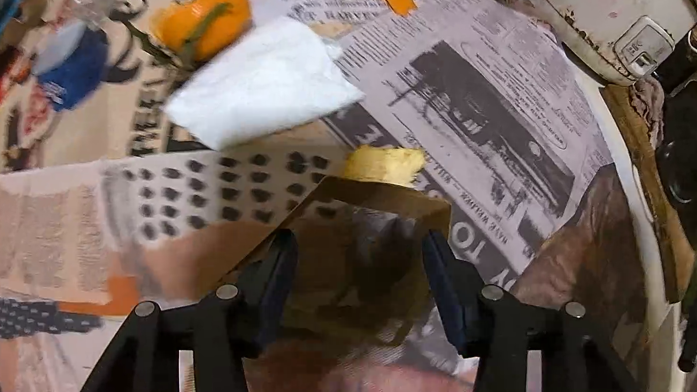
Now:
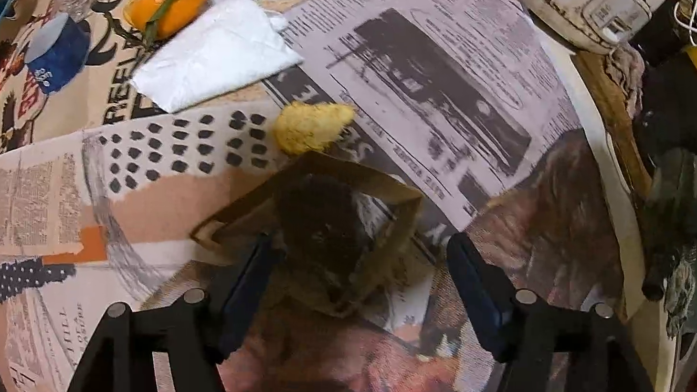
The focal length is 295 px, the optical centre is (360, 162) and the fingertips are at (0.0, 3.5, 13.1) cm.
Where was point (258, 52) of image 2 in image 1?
[316, 85]
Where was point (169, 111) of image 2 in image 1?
[213, 147]
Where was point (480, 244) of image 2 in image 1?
[536, 286]
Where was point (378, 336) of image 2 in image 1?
[447, 381]
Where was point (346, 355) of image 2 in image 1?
out of view
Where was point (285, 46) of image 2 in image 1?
[343, 79]
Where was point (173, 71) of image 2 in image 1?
[218, 101]
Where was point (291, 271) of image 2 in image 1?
[357, 317]
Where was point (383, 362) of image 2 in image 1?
out of view
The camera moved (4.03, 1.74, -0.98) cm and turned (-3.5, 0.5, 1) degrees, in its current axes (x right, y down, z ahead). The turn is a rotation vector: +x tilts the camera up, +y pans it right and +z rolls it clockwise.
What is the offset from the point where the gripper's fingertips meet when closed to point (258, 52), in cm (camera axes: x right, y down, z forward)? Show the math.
In image 1: (316, 85)
Lens distortion: too large to triangulate
Depth by eye ≈ 18.0 cm
Right of the camera ≈ -6.9 cm
Down from the camera ≈ -7.4 cm
Offset = (right, down, depth) - fingertips = (-6.9, -7.4, 18.0) - (0.0, 3.5, 13.1) = (-6.9, -10.9, 4.9) cm
Between the fingers? no
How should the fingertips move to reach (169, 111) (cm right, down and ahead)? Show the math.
In image 1: (213, 147)
Lens distortion: too large to triangulate
Depth by eye ≈ 16.0 cm
Right of the camera ≈ -12.4 cm
Down from the camera ≈ -3.3 cm
Offset = (right, down, depth) - fingertips = (-12.4, -3.3, 16.0) - (0.0, 3.5, 13.1) = (-12.4, -6.8, 2.9) cm
Between the fingers? no
